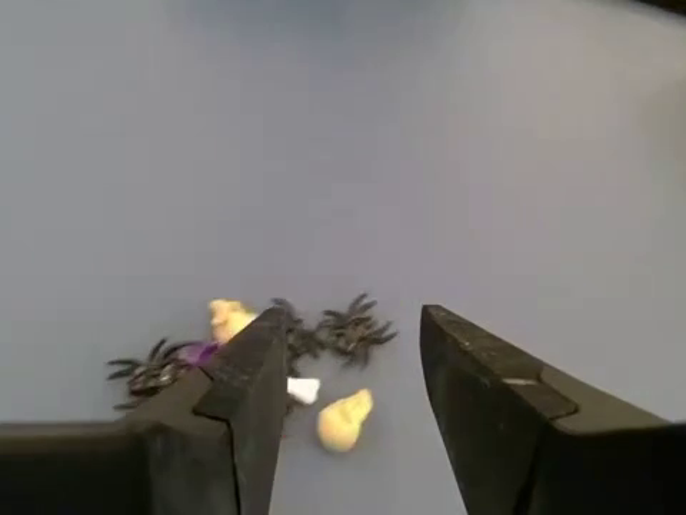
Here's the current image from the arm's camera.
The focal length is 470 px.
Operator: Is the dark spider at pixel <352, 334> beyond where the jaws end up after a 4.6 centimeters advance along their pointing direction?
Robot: yes
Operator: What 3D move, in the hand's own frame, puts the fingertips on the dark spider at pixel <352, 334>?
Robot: right: 0.7 centimeters, down: 4.0 centimeters, forward: 7.1 centimeters
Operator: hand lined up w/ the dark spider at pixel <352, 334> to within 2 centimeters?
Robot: no
